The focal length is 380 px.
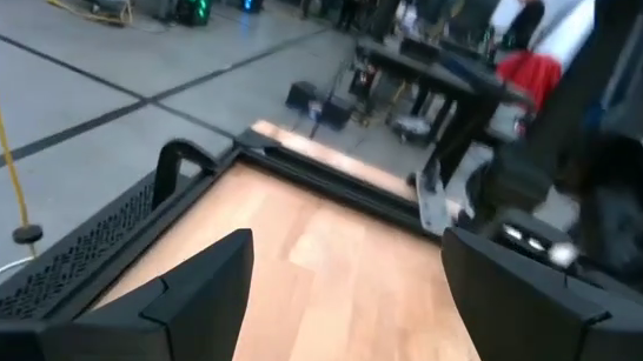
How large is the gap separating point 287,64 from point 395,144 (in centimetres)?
172.5

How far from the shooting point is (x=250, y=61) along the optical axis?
12.921ft

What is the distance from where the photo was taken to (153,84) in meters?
2.669

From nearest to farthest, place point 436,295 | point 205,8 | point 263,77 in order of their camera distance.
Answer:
point 436,295 → point 263,77 → point 205,8

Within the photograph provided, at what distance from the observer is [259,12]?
6.021 m

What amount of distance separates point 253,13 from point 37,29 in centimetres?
367.4

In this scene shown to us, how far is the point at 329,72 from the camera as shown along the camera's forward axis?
15.181ft

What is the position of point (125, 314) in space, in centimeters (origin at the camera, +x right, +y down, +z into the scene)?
(-3.1, 2.1, 6.0)

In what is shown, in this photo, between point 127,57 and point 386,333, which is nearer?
point 386,333

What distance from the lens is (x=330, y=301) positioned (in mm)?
384

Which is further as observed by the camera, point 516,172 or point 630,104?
point 516,172

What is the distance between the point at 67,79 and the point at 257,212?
8.063 feet

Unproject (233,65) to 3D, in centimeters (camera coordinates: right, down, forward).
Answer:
(-84.4, -110.9, 361.8)

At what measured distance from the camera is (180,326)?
6.2cm

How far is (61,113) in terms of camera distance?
1.976 m

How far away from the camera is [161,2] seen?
3927mm

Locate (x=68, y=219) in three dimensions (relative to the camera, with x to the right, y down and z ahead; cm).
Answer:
(-95.9, 14.7, 141.1)

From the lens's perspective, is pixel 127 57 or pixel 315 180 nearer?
pixel 315 180

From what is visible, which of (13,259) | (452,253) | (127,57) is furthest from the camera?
(127,57)

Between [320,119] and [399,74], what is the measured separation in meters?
2.115

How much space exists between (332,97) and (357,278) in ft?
9.690

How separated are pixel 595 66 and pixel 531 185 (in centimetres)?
15.5

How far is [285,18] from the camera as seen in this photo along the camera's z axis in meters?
6.289
